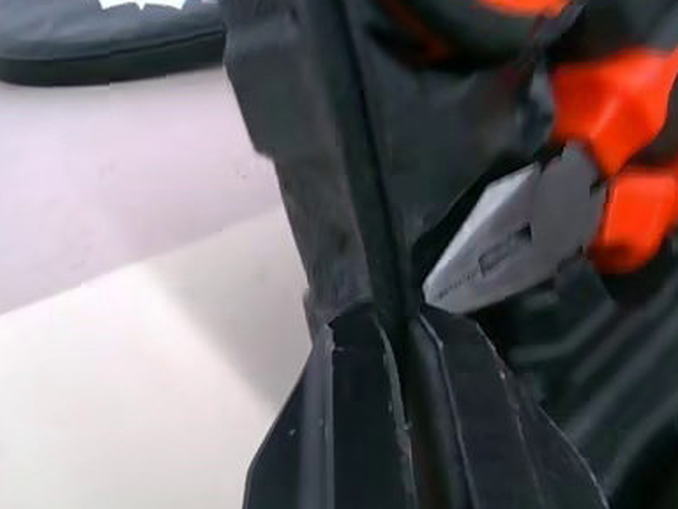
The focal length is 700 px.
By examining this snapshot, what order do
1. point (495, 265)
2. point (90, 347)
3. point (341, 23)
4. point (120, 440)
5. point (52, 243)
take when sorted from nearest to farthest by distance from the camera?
1. point (341, 23)
2. point (495, 265)
3. point (120, 440)
4. point (90, 347)
5. point (52, 243)

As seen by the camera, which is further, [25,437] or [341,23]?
[25,437]

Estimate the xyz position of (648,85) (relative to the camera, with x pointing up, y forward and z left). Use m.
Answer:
(0.031, 0.129, -0.057)

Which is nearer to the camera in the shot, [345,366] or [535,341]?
[345,366]

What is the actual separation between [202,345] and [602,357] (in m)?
0.11

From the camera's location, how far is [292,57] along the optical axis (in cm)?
9.3

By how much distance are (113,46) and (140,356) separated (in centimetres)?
28.4

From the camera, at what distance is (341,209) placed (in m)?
0.10

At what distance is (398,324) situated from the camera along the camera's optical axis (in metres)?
0.10

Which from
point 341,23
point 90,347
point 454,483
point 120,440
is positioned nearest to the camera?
point 454,483

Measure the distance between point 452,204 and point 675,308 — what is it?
0.07 metres

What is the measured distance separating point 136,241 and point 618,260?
173 millimetres

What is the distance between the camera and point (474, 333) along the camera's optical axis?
0.276 ft

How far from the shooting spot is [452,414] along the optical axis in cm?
7.0

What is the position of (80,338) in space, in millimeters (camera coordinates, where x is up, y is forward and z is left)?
(-26, 209, 78)

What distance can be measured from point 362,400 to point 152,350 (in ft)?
0.47

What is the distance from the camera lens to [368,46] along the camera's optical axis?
0.09 m

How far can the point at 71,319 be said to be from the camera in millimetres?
217

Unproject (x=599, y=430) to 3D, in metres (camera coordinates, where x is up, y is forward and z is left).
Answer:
(-0.033, 0.128, -0.049)

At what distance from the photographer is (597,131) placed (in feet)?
0.43

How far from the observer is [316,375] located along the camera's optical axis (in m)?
0.08

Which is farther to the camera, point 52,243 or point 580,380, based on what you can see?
point 52,243
